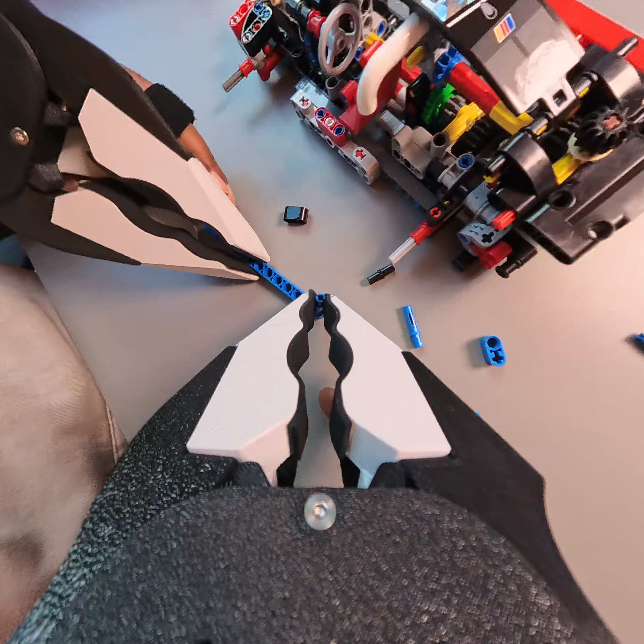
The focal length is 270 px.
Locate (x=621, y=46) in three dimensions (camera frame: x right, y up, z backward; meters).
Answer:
(0.097, 0.089, -0.087)

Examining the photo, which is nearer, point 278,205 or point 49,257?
point 278,205

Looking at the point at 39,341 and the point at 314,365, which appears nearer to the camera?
the point at 314,365

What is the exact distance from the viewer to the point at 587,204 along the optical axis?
0.094m

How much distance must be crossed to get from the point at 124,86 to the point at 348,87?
0.337 feet

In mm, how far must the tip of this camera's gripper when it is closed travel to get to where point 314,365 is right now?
43

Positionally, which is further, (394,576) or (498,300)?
(498,300)

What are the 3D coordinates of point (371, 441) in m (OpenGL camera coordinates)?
(0.012, -0.030, -0.067)

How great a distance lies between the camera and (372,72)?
10.1 cm

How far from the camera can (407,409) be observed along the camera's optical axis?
73 millimetres

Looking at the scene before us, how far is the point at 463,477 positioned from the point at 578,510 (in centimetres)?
12.5

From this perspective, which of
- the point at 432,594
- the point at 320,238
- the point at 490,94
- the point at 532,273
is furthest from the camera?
the point at 320,238

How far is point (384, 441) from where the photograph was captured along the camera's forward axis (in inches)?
2.57

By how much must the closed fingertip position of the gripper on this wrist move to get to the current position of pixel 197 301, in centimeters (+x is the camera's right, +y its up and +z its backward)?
(-8.7, 0.0, -3.7)

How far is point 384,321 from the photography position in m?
0.155

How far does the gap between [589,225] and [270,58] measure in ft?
0.650

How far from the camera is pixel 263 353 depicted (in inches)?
3.67

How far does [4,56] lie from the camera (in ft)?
0.329

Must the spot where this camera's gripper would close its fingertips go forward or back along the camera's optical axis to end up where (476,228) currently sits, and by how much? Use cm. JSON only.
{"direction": "back", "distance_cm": 2.8}

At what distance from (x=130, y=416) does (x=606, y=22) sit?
1.021 feet

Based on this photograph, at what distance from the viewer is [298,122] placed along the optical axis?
17.7cm

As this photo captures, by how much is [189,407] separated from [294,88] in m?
0.191

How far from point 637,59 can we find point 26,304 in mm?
367

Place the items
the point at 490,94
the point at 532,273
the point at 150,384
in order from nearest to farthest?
the point at 490,94 < the point at 532,273 < the point at 150,384

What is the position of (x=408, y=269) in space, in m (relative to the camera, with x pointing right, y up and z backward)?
(0.049, 0.030, -0.154)

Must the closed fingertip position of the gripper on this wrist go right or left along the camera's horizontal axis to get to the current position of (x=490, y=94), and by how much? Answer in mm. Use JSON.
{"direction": "right", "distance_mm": 66}

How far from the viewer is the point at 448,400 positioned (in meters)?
0.076
